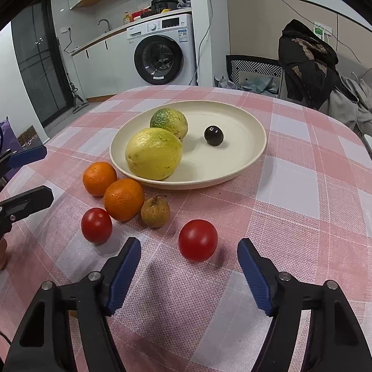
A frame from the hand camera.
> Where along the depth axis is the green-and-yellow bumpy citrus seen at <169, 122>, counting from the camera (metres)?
0.206 metres
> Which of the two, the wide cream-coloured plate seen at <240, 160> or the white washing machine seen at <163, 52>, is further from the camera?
the white washing machine
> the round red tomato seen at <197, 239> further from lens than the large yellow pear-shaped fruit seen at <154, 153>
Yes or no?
no
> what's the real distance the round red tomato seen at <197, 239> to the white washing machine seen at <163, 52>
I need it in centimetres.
153.3 centimetres
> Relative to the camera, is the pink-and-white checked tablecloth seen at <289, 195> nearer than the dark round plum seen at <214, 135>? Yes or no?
yes
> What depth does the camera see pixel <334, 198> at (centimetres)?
14.3 centimetres
